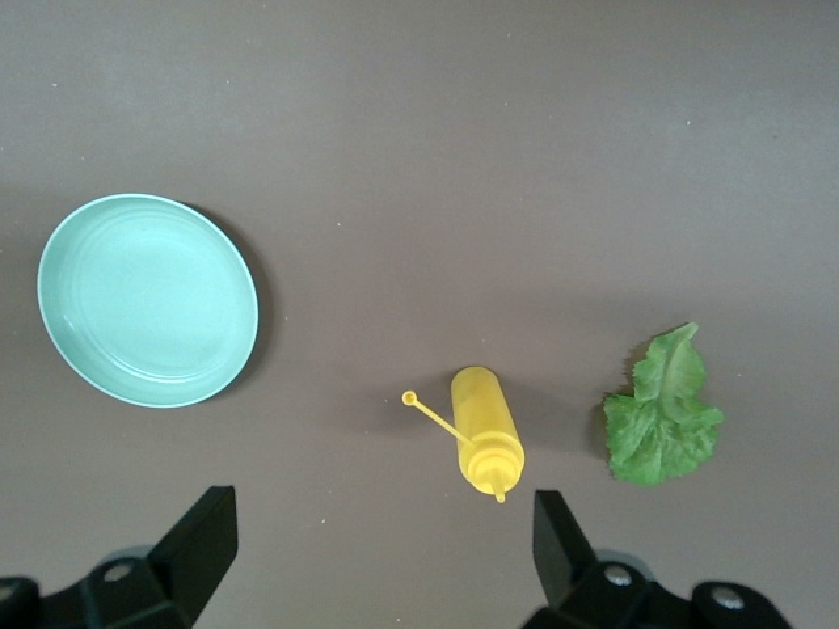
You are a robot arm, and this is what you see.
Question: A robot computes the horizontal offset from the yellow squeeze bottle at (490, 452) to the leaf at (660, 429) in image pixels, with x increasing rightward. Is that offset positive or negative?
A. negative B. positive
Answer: B

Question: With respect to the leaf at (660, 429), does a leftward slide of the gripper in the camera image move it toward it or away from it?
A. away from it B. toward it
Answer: A

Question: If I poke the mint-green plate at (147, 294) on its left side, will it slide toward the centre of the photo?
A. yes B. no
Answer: A

